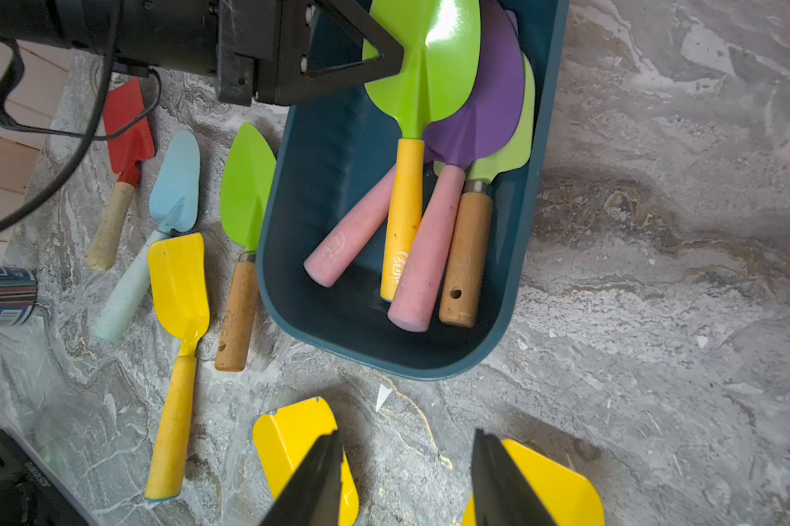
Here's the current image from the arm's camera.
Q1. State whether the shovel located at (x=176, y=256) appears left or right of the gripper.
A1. Left

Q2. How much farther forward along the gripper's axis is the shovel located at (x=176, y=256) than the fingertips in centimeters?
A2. 22.8 cm

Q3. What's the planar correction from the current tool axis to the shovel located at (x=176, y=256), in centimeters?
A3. Left 21.2 cm, down 7.0 cm

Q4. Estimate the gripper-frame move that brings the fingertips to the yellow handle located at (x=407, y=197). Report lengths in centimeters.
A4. Left 0.4 cm, up 0.9 cm, forward 15.5 cm

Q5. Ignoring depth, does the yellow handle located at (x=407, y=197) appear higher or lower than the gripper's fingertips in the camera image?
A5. Higher

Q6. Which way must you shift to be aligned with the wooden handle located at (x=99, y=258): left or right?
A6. Left

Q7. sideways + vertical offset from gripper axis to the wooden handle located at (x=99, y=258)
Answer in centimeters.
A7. Left 29.1 cm, down 7.7 cm

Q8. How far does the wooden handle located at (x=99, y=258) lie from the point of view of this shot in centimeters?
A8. 34.4 cm

